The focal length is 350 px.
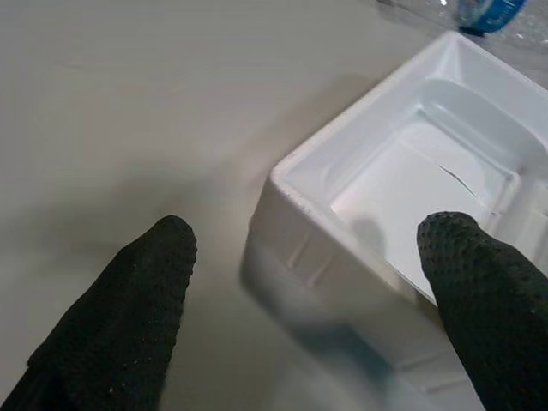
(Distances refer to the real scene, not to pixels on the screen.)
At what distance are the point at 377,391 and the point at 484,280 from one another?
63mm

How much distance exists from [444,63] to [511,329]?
0.529 feet

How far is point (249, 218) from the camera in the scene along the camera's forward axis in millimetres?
137

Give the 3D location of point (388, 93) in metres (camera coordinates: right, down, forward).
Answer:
(0.050, -0.049, 0.153)

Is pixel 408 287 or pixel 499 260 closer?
pixel 499 260

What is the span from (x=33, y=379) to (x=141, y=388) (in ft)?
0.06

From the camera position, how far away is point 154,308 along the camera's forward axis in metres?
0.07

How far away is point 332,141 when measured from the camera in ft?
0.42

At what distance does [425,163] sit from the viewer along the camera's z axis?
0.595ft

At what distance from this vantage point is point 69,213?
0.12 metres

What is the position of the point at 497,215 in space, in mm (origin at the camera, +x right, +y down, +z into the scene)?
(111, 5, 172)

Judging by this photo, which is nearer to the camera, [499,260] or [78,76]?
[499,260]

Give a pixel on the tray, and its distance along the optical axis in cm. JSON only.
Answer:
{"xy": [403, 180], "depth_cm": 17.2}

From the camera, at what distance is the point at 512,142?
7.26 inches

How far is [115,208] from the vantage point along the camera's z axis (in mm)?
126

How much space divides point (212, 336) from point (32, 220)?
0.07 metres

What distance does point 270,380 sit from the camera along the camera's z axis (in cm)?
10.9

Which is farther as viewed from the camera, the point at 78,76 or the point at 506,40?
the point at 506,40
